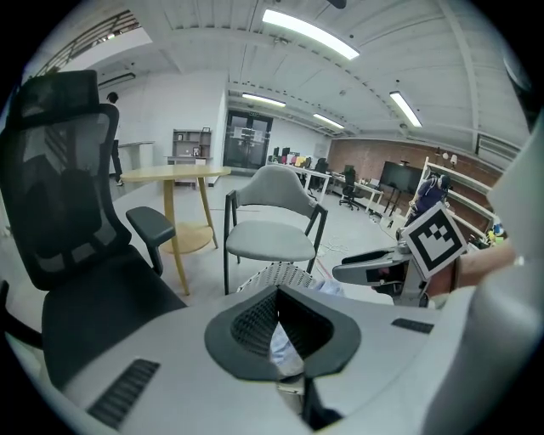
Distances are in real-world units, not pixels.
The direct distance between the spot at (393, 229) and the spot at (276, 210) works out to 2.90 m.
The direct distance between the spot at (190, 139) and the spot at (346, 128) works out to 4.70 m.
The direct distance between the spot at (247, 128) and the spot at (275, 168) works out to 4.69 m.
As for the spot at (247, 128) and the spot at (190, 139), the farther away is the spot at (247, 128).
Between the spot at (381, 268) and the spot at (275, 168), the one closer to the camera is the spot at (381, 268).
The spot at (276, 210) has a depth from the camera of 2.19 m.
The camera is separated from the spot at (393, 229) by 2.45 m.
